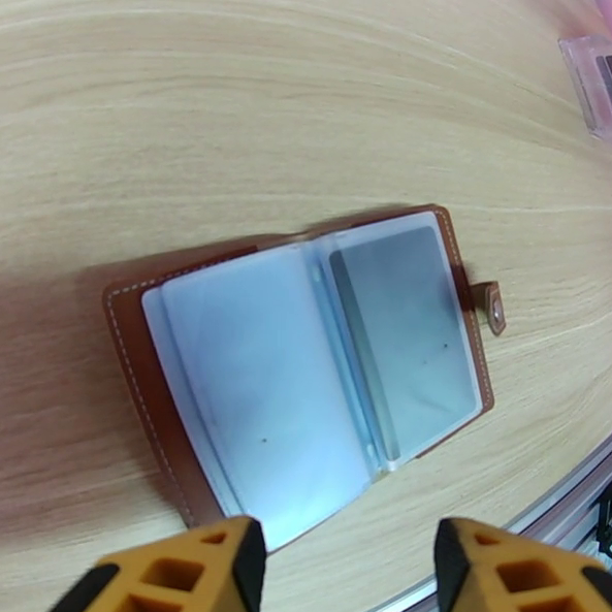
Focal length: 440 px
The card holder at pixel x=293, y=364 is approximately ten centimetres in width.
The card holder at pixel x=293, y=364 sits fifteen centimetres from the camera.
